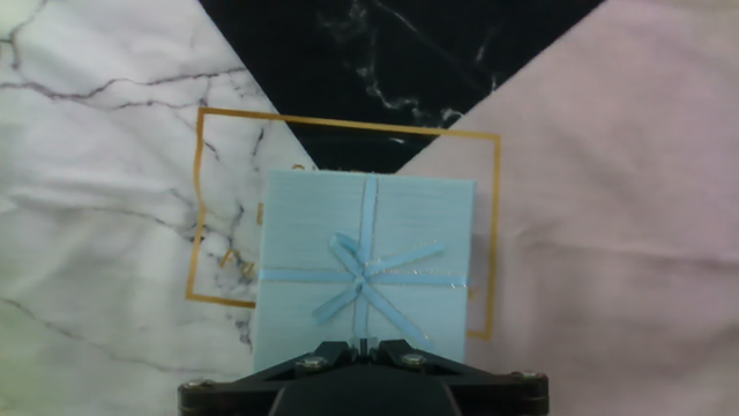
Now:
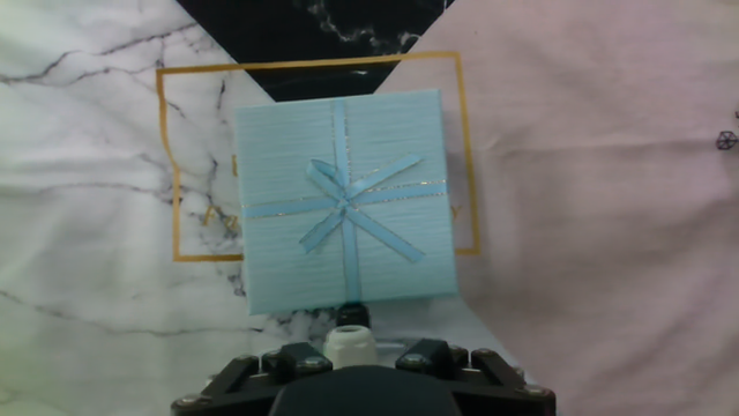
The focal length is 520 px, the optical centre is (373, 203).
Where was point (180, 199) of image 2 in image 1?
[202, 238]
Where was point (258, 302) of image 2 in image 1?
[262, 364]
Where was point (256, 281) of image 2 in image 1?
[264, 342]
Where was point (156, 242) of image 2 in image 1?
[171, 277]
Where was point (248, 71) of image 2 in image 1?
[288, 123]
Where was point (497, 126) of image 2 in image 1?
[525, 215]
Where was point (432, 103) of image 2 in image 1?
[465, 194]
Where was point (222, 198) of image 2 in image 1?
[242, 243]
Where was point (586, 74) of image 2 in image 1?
[623, 177]
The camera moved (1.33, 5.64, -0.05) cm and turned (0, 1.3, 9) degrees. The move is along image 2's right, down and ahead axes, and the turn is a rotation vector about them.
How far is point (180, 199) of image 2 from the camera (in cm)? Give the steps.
Same point in image 1: (202, 238)
Lens distortion: small
Without the rotation = (202, 238) rotated by (0, -1.3, -9) degrees = (197, 266)
Disparity in y = 266 - 199 = 67 px
Pixels from centre = 266 - 203 = 63 px
Depth = (focal length * move down - pixels from centre * move ahead) / disparity = (520 * 5.64 - 63 * (-0.05)) / 67 = (2932.8 - (-3.15)) / 67 = 2935.95 / 67 = 43.8 cm
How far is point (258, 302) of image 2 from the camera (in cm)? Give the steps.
Same point in image 1: (262, 364)
Lens distortion: small
Without the rotation = (262, 364) rotated by (0, -1.3, -9) degrees = (276, 381)
Disparity in y = 381 - 302 = 79 px
Pixels from centre = 381 - 203 = 178 px
Depth = (focal length * move down - pixels from centre * move ahead) / disparity = (520 * 5.64 - 178 * (-0.05)) / 79 = (2932.8 - (-8.9)) / 79 = 2941.7 / 79 = 37.2 cm
